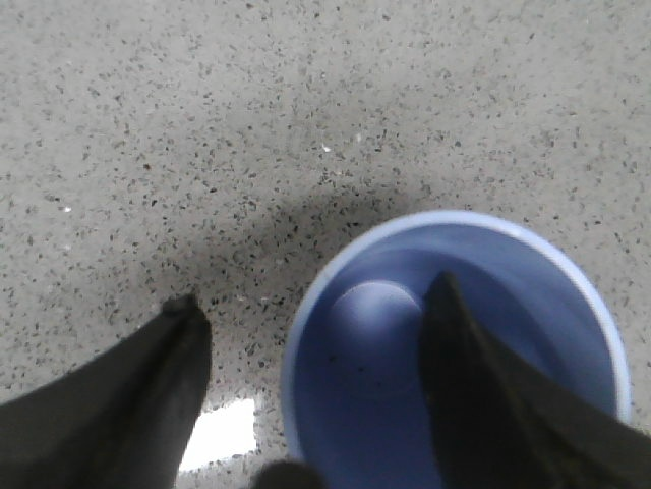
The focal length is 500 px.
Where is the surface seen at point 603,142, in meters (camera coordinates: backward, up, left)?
(-0.236, 0.037, -0.130)

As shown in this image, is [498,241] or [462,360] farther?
[498,241]

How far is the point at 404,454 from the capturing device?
6.14 inches

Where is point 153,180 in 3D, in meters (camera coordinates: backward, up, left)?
(-0.222, 0.018, 0.077)

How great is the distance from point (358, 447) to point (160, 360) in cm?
8.9

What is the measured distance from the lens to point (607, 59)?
0.796 ft

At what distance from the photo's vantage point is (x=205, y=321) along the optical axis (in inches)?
4.48

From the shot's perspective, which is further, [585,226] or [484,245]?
[585,226]

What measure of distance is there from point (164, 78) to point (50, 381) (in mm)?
139

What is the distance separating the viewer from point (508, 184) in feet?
0.756

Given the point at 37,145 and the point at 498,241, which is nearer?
the point at 498,241

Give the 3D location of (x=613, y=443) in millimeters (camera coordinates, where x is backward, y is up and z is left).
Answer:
(-67, -30, -38)

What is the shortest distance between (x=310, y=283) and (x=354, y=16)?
128mm

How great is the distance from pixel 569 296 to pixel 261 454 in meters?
0.144

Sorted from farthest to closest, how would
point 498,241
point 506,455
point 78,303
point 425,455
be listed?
point 78,303 → point 425,455 → point 498,241 → point 506,455

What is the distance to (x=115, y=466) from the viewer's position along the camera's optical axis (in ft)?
0.240

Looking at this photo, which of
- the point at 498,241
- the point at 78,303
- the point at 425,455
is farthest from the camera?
the point at 78,303

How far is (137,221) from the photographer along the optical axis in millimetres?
219

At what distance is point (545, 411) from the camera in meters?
0.074

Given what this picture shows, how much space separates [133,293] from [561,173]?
0.655 ft

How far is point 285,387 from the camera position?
4.35 inches

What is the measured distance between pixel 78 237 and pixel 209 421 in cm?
9.6

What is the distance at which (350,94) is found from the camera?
233 millimetres
